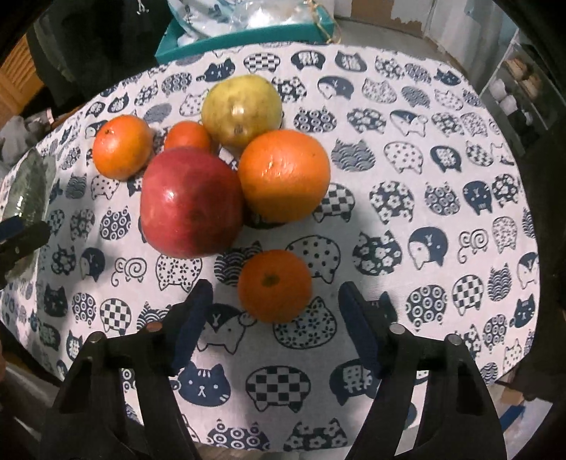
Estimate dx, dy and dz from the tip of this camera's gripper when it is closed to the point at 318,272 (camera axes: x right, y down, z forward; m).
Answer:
(0.031, -0.006, 0.020)

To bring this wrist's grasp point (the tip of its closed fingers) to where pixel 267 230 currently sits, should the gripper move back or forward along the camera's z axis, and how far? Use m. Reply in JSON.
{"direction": "forward", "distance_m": 0.034}

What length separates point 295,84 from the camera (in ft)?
0.64

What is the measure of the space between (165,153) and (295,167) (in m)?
0.08

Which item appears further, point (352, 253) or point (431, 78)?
point (431, 78)

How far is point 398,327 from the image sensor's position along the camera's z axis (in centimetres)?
7.0

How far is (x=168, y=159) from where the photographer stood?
0.359ft

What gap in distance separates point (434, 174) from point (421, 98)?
0.11m

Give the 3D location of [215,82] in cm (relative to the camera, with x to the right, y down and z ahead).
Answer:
(-6.6, -16.7, 20.2)

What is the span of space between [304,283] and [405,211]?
106mm

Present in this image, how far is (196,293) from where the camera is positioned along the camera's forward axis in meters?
0.10

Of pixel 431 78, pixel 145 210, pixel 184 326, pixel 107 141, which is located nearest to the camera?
pixel 184 326

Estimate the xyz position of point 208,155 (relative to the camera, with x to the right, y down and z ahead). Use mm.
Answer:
(-38, -43, 120)

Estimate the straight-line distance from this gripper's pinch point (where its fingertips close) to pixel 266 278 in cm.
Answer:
1.9

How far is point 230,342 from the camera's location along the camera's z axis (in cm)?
13.3

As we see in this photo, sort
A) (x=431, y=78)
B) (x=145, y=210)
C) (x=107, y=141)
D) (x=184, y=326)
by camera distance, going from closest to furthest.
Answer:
(x=184, y=326) → (x=145, y=210) → (x=107, y=141) → (x=431, y=78)

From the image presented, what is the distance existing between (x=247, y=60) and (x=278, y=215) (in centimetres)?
19.7

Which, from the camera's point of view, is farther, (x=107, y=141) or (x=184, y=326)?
(x=107, y=141)

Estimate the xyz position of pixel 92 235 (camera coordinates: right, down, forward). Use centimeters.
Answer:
(-18.5, 0.6, 16.6)

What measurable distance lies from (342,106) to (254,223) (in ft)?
0.48

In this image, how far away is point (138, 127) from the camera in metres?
0.15

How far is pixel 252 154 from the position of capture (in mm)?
128

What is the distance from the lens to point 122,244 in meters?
0.17

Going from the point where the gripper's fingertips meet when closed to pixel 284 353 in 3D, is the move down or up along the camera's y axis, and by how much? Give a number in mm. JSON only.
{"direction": "down", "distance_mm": 45}

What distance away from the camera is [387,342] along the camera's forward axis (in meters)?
0.07

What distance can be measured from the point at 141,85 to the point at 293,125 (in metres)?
0.22

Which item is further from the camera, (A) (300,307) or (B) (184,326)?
(A) (300,307)
